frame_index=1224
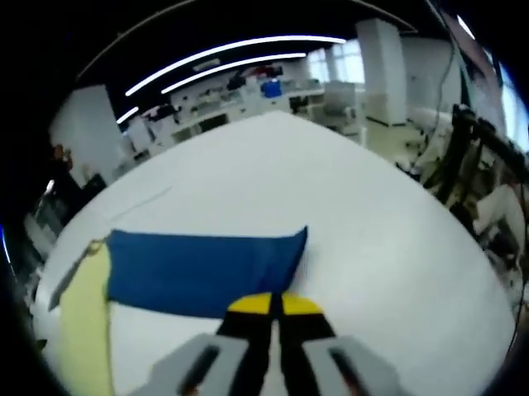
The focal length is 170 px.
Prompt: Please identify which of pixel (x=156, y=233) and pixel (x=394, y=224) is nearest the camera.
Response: Pixel (x=394, y=224).

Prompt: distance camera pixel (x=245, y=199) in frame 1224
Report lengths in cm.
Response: Roughly 24.5 cm.

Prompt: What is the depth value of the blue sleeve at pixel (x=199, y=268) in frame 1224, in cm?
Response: Roughly 16.9 cm.

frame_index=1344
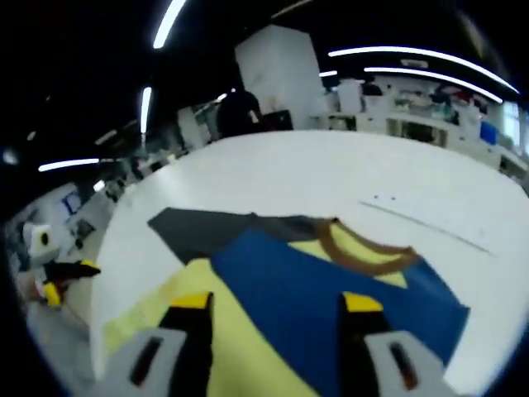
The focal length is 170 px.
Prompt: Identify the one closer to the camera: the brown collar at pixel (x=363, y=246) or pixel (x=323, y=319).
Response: Pixel (x=323, y=319).

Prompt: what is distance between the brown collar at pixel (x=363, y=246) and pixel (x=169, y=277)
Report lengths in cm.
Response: Roughly 27.7 cm.

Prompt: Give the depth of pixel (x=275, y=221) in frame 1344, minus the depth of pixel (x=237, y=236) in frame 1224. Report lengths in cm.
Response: 8.3 cm.

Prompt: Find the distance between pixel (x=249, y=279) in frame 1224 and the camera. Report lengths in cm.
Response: Roughly 14.9 cm.

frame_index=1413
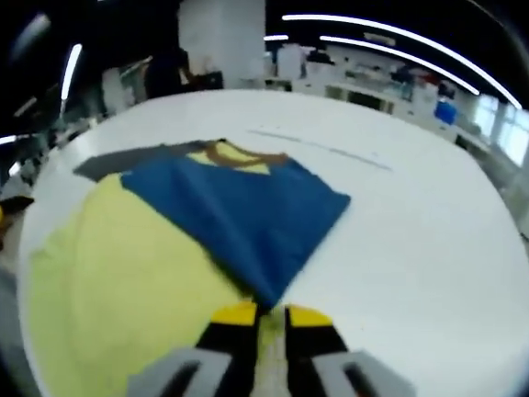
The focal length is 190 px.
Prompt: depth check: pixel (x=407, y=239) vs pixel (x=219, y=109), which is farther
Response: Pixel (x=219, y=109).

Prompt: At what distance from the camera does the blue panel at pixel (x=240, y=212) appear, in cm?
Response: Roughly 18.4 cm.

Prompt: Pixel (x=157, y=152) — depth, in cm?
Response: Roughly 32.7 cm.

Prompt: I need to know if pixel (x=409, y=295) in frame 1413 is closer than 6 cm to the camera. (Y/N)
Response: N.

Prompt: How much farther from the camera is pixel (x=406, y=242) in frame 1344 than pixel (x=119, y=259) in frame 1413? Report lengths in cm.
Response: 3.6 cm.

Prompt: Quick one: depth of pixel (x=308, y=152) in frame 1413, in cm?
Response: Roughly 29.7 cm.

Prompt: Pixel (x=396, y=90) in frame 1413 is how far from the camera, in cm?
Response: Roughly 368.0 cm.

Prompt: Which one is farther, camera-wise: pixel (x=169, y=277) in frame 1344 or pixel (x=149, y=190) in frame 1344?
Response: Pixel (x=149, y=190) in frame 1344.

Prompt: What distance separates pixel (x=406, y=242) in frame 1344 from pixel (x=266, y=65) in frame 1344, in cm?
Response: Roughly 307.0 cm.

